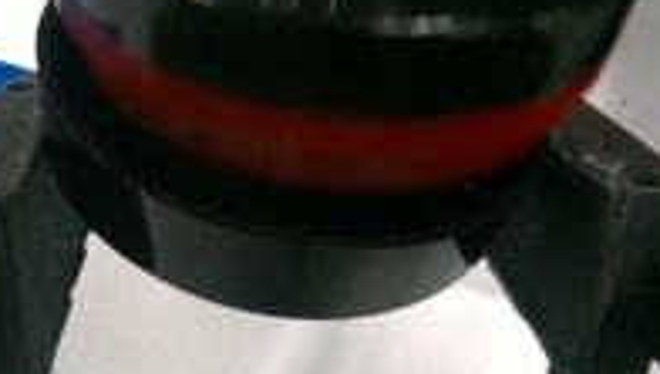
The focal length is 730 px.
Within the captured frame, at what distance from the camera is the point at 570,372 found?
9.0 cm

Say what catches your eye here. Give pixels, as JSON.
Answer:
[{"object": "red band", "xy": [348, 146]}]

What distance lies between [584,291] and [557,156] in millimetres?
16

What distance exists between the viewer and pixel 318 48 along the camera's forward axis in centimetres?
6.1

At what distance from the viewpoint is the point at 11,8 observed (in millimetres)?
212

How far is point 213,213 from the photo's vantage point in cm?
7.1

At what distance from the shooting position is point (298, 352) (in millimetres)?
156

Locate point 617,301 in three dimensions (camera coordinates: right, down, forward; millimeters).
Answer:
(31, 12, 84)

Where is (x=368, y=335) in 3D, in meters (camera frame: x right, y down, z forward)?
(0.008, 0.032, 0.161)

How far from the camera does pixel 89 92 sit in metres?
0.075

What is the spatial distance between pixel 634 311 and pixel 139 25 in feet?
0.202

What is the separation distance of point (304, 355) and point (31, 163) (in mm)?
90

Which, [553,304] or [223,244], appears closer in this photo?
[223,244]

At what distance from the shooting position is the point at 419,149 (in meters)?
0.069

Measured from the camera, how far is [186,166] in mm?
71

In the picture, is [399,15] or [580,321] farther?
[580,321]

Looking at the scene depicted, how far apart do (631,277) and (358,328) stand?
8.5 cm
